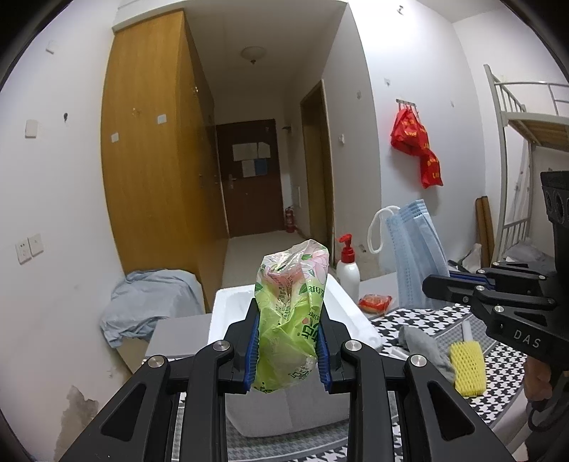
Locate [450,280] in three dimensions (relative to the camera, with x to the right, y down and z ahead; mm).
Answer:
(120, 24, 127)

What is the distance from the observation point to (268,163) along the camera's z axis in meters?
3.61

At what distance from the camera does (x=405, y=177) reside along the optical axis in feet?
4.41

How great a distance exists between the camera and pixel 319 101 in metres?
1.96

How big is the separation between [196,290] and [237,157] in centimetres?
285.8

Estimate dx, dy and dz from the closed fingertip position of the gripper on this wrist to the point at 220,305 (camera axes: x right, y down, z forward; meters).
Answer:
(-0.090, 0.044, 0.153)

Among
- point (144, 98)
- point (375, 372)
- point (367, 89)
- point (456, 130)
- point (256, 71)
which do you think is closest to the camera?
point (375, 372)

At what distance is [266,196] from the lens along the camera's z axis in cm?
379.4

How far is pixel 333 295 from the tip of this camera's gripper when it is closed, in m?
0.17

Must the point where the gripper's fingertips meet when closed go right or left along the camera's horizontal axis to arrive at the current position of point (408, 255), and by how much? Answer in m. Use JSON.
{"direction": "right", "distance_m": 0.100}

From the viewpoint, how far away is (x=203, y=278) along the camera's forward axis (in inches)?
58.57

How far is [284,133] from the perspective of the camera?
3.48 metres

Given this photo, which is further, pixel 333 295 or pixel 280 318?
pixel 333 295

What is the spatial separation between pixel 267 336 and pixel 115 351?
4.703 feet

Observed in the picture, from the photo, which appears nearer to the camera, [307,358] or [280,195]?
[307,358]

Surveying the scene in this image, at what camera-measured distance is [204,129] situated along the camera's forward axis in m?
2.12

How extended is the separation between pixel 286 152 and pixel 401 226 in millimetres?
3827

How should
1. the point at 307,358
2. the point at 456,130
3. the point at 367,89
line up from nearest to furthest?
1. the point at 307,358
2. the point at 367,89
3. the point at 456,130

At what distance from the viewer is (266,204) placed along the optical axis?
12.590 ft

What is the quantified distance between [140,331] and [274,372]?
3.623 ft

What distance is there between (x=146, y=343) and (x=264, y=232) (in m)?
3.20

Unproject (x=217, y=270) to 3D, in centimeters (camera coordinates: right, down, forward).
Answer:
(-69.0, 23.4, 212.9)

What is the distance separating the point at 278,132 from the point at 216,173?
1.33 meters

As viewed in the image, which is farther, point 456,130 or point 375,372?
point 456,130

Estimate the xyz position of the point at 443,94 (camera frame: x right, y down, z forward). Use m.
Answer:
(1.376, -1.344, 1.183)

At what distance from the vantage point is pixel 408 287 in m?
0.16

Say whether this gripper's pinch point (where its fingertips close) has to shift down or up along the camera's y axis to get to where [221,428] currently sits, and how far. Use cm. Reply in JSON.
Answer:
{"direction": "down", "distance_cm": 1.9}
